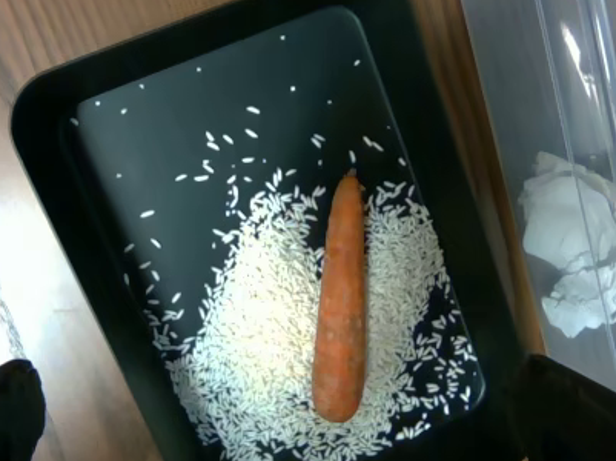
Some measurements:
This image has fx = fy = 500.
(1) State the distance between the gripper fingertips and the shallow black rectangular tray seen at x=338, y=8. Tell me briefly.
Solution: It measures 21.9 centimeters.
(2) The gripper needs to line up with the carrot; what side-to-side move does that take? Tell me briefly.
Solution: Best guess: 3.6 centimeters right.
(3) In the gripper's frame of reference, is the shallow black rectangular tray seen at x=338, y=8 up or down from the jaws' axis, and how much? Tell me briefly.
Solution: It's 5.1 centimeters up in the gripper's frame.
